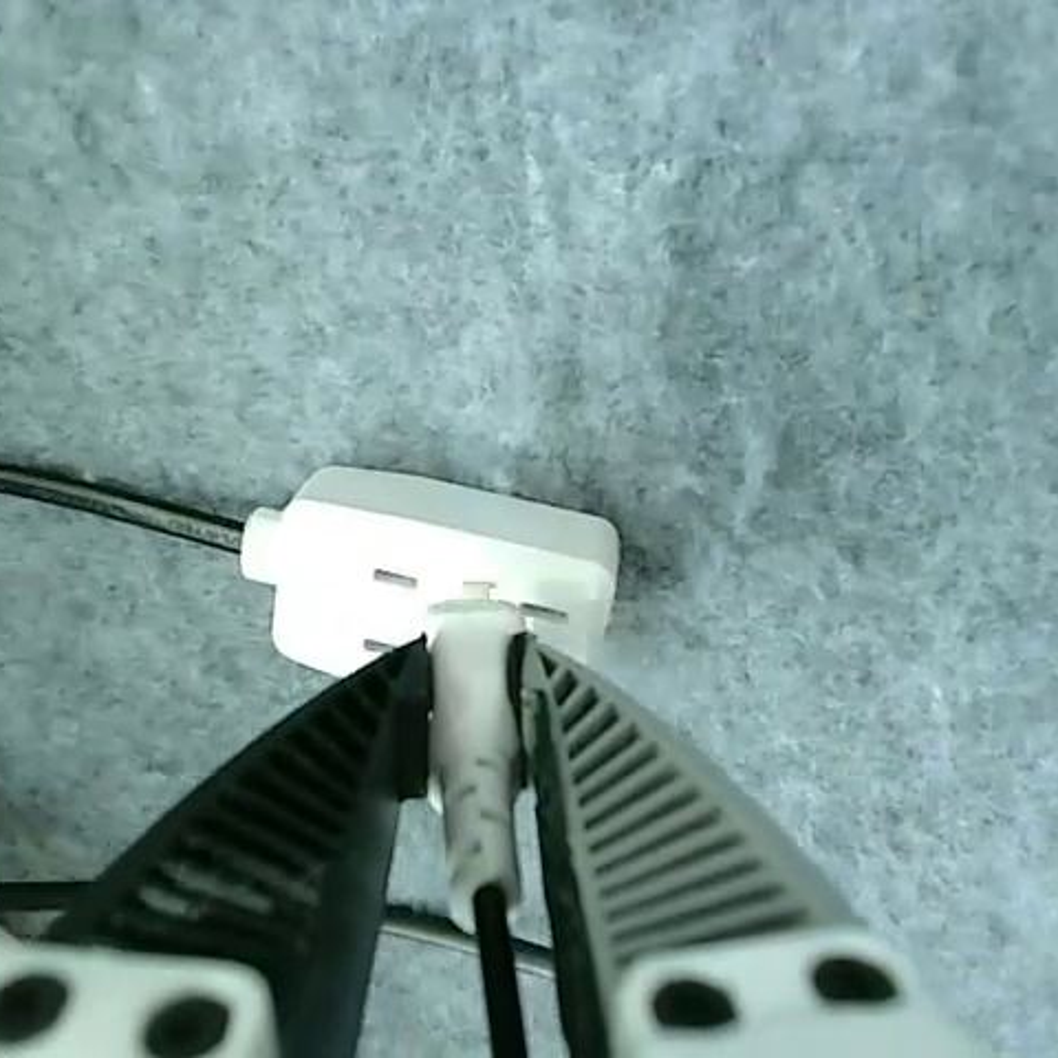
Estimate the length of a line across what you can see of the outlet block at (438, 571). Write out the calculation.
Real size ≈ 6.0 cm
Endpoints: (243, 571), (616, 571)
Apparent size = 616 - 243 = 373 px
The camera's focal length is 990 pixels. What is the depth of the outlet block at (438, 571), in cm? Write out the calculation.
Depth = focal length * real size / apparent size = 990 * 6.0 / 373 = 15.9 cm
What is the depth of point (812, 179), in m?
0.14
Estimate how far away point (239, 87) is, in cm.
14.5
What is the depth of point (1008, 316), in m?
0.14
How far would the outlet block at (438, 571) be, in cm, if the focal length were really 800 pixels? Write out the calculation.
Depth = focal length * real size / apparent size = 800 * 6.0 / 373 = 12.9 cm
